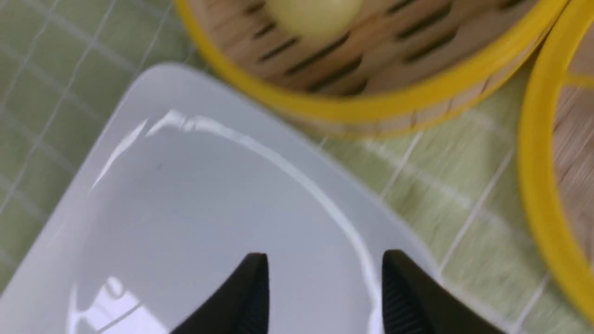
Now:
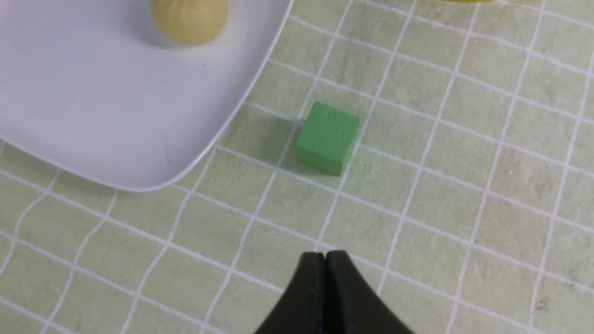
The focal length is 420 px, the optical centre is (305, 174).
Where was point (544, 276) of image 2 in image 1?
out of view
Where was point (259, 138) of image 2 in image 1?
out of view
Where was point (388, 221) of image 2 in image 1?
out of view
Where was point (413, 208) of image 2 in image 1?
out of view
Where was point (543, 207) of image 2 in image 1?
out of view
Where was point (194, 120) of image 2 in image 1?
out of view
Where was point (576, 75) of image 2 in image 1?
out of view
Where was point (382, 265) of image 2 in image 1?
out of view
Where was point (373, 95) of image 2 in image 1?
out of view
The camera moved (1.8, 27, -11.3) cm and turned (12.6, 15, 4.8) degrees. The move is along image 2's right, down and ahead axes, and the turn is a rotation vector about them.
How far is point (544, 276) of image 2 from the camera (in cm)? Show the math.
Match in image 1: out of view, so can't triangulate
Depth by eye ~ 28.2 cm
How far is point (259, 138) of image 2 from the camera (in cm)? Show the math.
Match in image 1: out of view, so can't triangulate
Depth by eye ~ 31.3 cm
